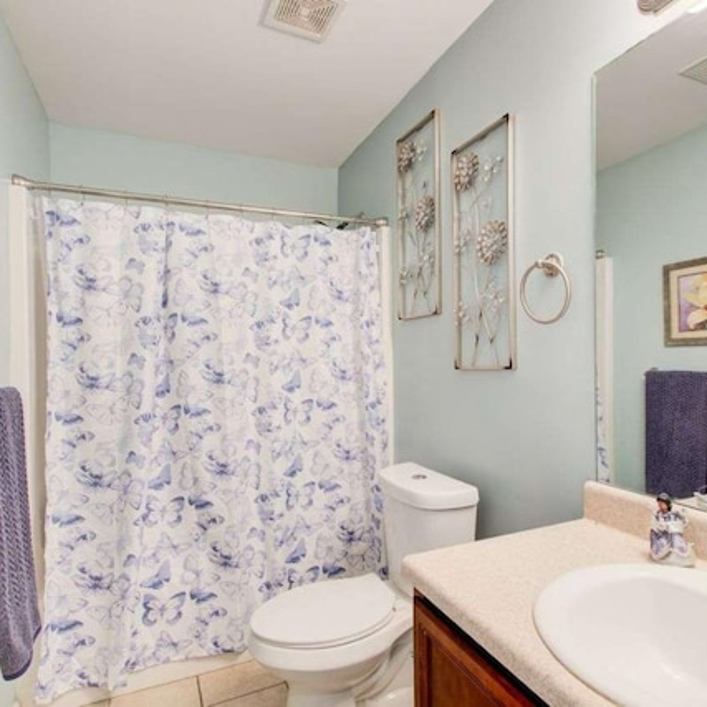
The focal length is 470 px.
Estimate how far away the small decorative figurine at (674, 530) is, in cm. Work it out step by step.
Endpoints: (666, 493), (669, 563)
Real span ≈ 13.7 cm
Apparent span = √((669 - 666)² + (563 - 493)²) = 70 px
Distance = focal length × real span / apparent span = 470 × 13.7 / 70 = 92.0 cm
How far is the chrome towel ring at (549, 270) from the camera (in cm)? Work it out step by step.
Endpoints: (549, 253), (549, 324)
Real span ≈ 19.4 cm
Apparent span = 324 - 253 = 71 px
Distance = focal length × real span / apparent span = 470 × 19.4 / 71 = 128.4 cm
